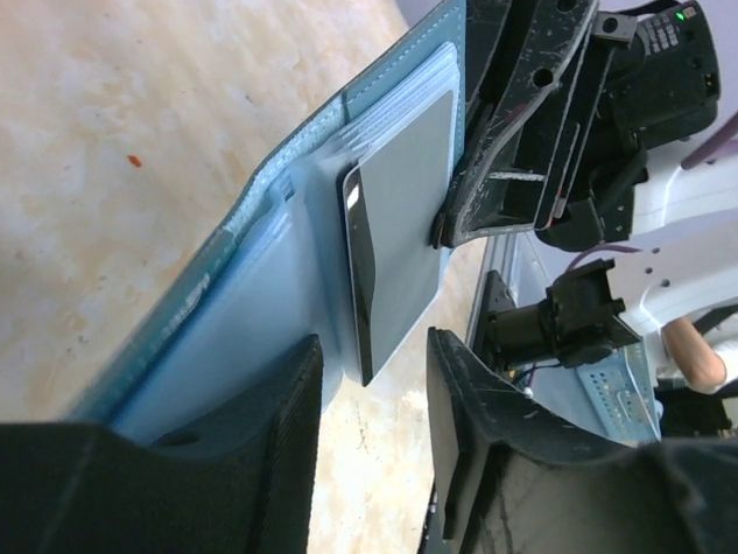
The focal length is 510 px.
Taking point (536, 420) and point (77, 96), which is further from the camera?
point (77, 96)

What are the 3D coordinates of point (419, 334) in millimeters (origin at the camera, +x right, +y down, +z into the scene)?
(44, 50, 440)

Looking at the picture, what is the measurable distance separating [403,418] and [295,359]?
0.930 ft

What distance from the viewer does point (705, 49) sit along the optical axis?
247 mm

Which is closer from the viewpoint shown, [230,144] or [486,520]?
[486,520]

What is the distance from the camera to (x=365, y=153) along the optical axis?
0.400 ft

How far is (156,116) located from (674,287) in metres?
0.418

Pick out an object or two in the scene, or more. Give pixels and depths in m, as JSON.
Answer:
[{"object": "dark grey credit card", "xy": [403, 230], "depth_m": 0.152}]

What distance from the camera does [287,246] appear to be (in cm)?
11.4

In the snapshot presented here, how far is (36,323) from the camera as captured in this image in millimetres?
191

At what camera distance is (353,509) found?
311 millimetres

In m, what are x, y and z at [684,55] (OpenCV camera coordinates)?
(0.161, -0.113, 0.250)

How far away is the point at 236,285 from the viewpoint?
10.2 centimetres

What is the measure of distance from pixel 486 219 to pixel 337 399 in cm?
17.0

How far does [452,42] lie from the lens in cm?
14.4

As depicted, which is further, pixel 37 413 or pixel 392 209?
pixel 37 413

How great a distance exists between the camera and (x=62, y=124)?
0.220 meters

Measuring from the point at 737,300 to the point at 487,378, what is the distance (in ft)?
1.445
